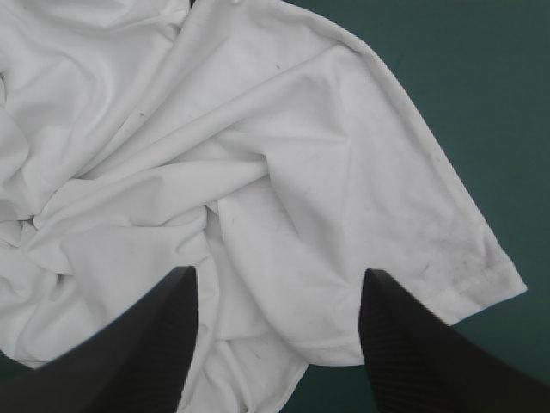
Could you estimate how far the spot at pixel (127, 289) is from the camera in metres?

0.309 m

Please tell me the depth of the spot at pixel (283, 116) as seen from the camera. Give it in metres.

0.288 m

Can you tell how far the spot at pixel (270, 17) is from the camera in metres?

0.288 m

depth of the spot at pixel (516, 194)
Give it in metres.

0.267 m

